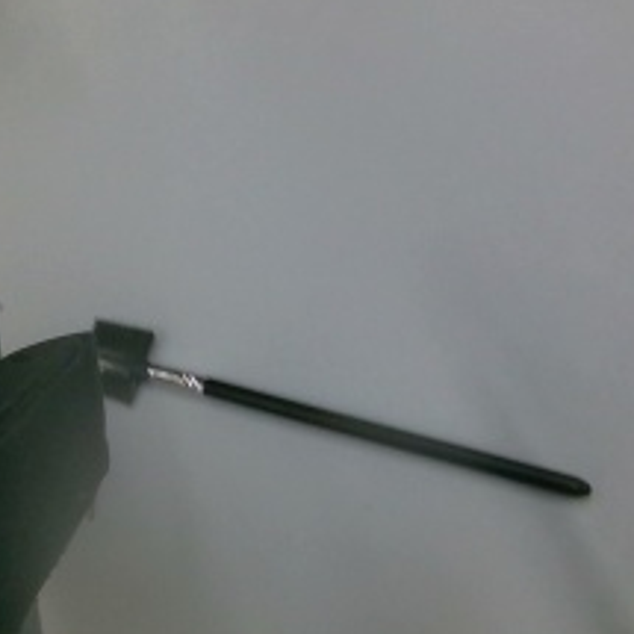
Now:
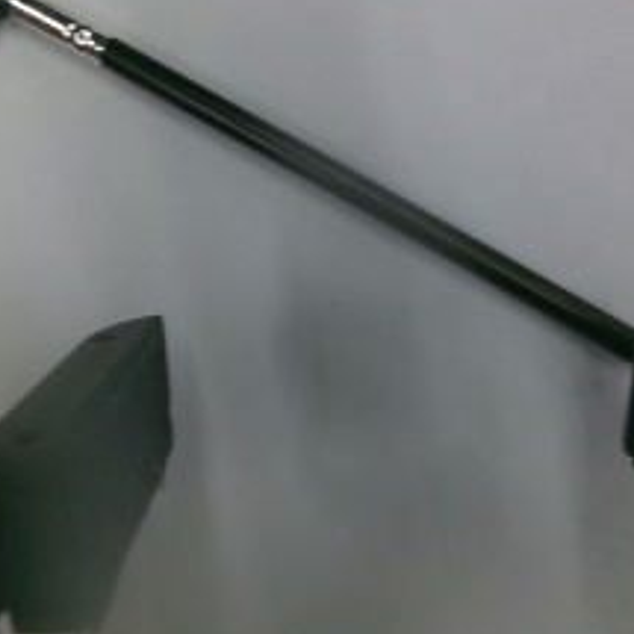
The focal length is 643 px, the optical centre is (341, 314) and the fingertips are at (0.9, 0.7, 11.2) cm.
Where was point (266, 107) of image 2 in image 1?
[321, 402]
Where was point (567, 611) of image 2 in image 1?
out of view
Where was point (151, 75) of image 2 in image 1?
[235, 393]
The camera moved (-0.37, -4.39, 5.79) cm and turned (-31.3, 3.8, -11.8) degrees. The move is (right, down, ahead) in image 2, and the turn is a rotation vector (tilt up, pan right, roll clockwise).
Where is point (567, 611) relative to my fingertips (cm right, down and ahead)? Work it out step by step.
In image 1: out of view, so can't triangulate
Depth ≈ 12.4 cm
Right of the camera = (x − centre x) × depth ÷ focal length = (567 − 341) × 12.4 ÷ 643 = 4.4 cm
Down from the camera = (y − centre y) × depth ÷ focal length = (611 − 314) × 12.4 ÷ 643 = 5.7 cm
Offset = (right, down, depth) − fingertips = (4.4, 5.7, 12.4) − (0.9, 0.7, 11.2) = (3.5, 5.0, 1.2) cm
Between the fingers? no
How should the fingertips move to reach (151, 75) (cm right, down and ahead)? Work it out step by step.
In image 1: (235, 393)
Lens distortion: small
Without the rotation = (235, 393) rotated by (31.3, -3.8, 11.8) degrees = (201, -8)
Shift in y = -8 − 75 = -83 px
Pixels from centre = -8 − 314 = -322 px
Depth = (focal length × move down − pixels from centre × move ahead) ÷ shift = (643 × (-4.39) − (-322) × 5.79) ÷ (-83) = (-2822.77 − (-1864.38)) ÷ (-83) = -958.39 ÷ (-83) = 11.5 cm
Right of the camera = (x − centre x) × depth ÷ focal length = (151 − 341) × 11.5 ÷ 643 = -3.4 cm
Down from the camera = (y − centre y) × depth ÷ focal length = (75 − 314) × 11.5 ÷ 643 = -4.3 cm
Offset = (right, down, depth) − fingertips = (-3.4, -4.3, 11.5) − (0.9, 0.7, 11.2) = (-4.3, -5.0, 0.3) cm
Between the fingers? no
